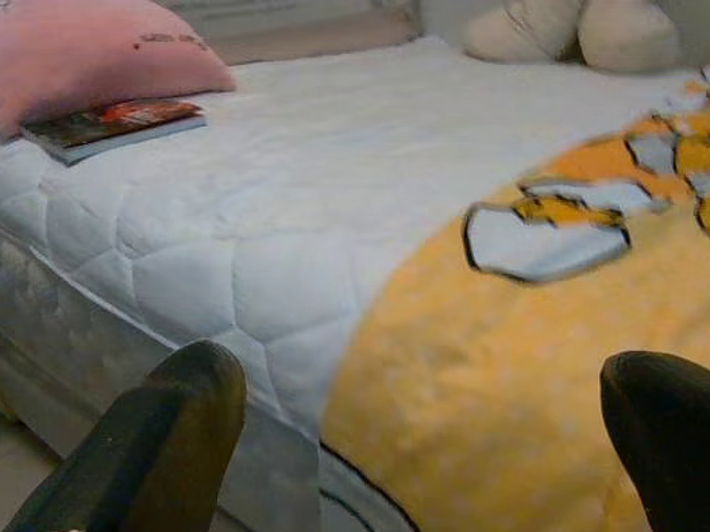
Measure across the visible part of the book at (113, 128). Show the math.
True size ~ 20.7 cm
Endpoints: (41, 145), (200, 108)
Apparent size = sqrt((200 - 41)**2 + (145 - 108)**2) = 163 px
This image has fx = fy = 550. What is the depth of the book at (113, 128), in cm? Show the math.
Depth = focal length * true size / apparent size = 550 * 20.7 / 163 = 69.8 cm
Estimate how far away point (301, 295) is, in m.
0.432
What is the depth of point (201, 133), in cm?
73.9
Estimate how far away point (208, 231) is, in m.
0.511
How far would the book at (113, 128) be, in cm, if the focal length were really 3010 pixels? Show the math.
Depth = focal length * true size / apparent size = 3010 * 20.7 / 163 = 382.3 cm
